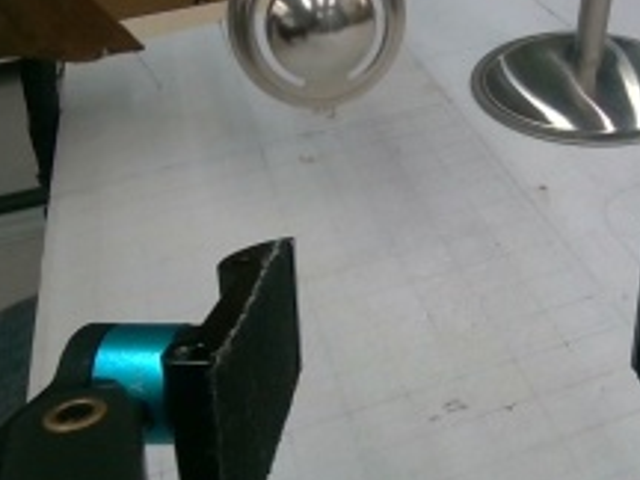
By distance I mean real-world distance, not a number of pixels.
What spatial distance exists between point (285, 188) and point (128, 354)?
291 millimetres

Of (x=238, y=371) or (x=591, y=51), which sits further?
(x=591, y=51)

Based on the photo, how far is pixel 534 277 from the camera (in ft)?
0.947

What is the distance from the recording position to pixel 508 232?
314 mm

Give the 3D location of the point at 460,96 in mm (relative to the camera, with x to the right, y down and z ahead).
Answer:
(93, -95, 419)

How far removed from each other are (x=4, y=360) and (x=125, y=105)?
18.2 centimetres

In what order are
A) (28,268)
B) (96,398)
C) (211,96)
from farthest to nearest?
1. (28,268)
2. (211,96)
3. (96,398)

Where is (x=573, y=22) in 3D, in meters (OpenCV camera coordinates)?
(0.196, -0.169, 0.483)

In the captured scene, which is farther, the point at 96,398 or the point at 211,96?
the point at 211,96

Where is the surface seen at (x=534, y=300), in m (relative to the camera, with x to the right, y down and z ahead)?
(0.096, 0.027, 0.278)

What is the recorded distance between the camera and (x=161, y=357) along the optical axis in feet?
0.240

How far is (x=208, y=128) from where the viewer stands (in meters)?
0.426

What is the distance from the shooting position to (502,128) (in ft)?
1.262

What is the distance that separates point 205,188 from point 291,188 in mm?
50

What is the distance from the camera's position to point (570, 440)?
0.225 m

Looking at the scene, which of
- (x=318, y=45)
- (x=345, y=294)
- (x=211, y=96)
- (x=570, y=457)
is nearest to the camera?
(x=570, y=457)

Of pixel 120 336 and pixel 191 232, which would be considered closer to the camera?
pixel 120 336

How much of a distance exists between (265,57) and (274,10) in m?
0.019

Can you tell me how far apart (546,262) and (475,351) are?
6.4 cm

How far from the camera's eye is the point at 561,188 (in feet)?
1.095

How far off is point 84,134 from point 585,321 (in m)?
0.332

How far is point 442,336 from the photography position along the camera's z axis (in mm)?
271

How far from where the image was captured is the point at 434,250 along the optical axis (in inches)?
12.28
